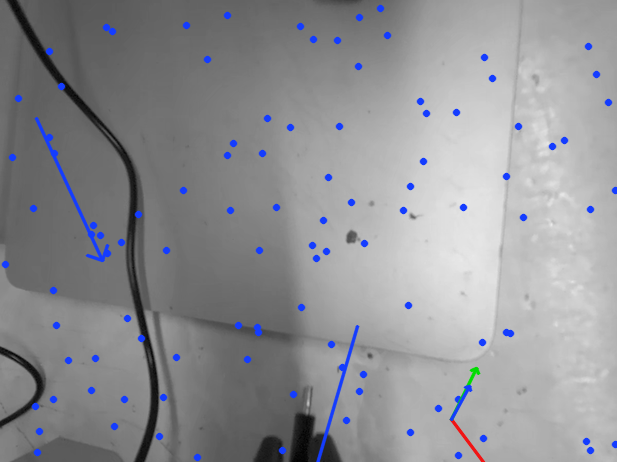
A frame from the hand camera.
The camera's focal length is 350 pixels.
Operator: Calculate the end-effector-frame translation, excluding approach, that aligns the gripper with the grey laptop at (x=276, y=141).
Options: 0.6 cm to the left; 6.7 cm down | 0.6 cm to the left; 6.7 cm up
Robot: 0.6 cm to the left; 6.7 cm up
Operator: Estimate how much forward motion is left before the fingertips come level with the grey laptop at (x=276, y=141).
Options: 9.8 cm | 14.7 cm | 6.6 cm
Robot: 6.6 cm
